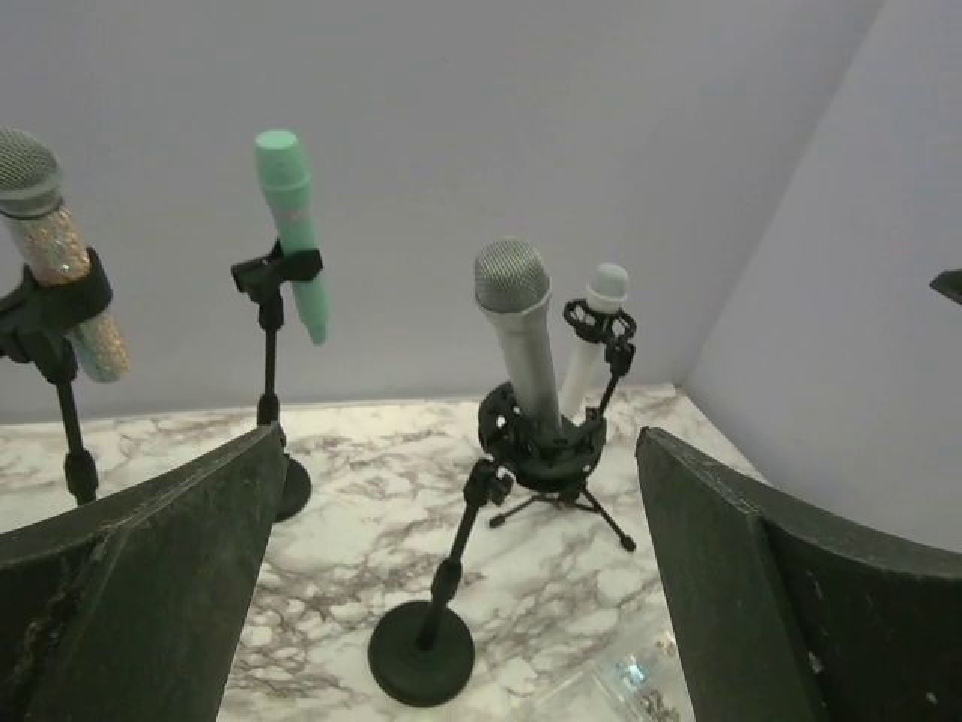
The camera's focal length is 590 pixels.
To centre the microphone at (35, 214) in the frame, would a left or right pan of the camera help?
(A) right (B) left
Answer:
B
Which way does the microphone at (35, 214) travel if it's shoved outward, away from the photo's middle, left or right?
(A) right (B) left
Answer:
B
